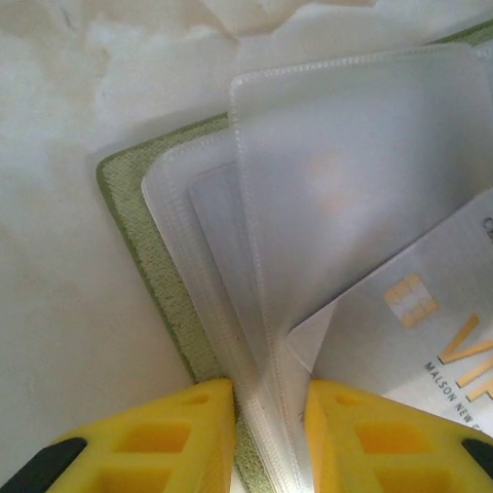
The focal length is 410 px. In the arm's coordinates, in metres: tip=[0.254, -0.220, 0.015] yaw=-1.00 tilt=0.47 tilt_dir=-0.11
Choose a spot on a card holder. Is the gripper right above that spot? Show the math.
Card holder: at (144, 241)
Going straight down, the gripper lands at: (272, 397)
Offset right in the picture ≈ -0.028 m
Offset up in the picture ≈ 0.037 m
Picture right, in the arm's axes = (cos(yaw), sin(yaw)) = (cos(-1.00), sin(-1.00)) = (0.540, -0.841)
Picture up, in the arm's axes = (-sin(yaw), cos(yaw)) = (0.841, 0.540)
Move = offset right × picture right + offset up × picture up = -0.028 × (0.540, -0.841) + 0.037 × (0.841, 0.540) = (0.016, 0.044) m
Target = tip + move = (0.254, -0.220) + (0.016, 0.044) = (0.270, -0.176) m
Distance to move = √(0.016² + 0.044²) = 0.047 m
Lined up (within 0.02 m)? 0.047 ≥ 0.02, so no
